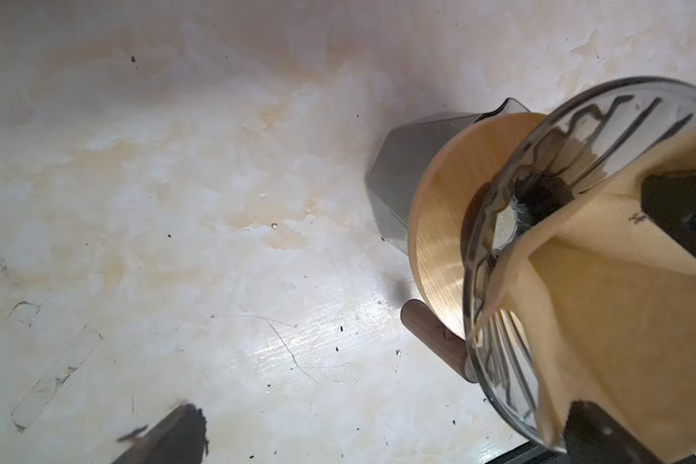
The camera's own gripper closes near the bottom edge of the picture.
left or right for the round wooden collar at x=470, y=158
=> right
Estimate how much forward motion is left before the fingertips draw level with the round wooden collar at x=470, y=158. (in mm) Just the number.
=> 90
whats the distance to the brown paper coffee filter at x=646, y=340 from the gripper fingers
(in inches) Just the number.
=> 3.9
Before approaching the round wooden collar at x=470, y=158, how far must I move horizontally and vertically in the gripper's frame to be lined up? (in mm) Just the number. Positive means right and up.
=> [38, 34]
